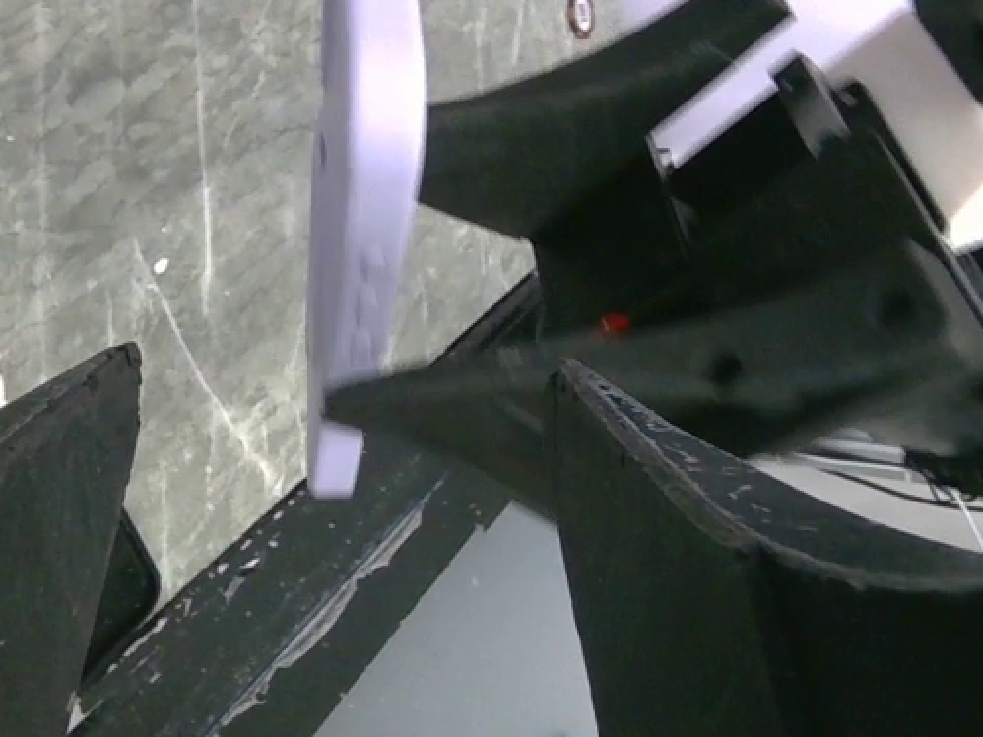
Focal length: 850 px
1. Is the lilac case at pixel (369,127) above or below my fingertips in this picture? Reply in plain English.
In the picture, the lilac case at pixel (369,127) is above the fingertips.
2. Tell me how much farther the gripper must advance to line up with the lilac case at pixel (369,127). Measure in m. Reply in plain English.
The remaining forward travel before the fingers are even with the lilac case is 0.012m.
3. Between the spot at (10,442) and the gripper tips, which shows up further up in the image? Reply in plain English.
The gripper tips are further up in the image.
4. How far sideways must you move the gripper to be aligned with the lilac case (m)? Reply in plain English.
Taken left-right from the claw, the lilac case is located 0.005m to the right.
